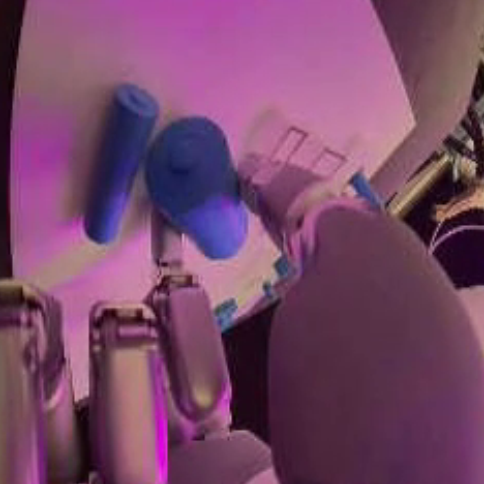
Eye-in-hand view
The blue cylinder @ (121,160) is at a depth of 79mm.
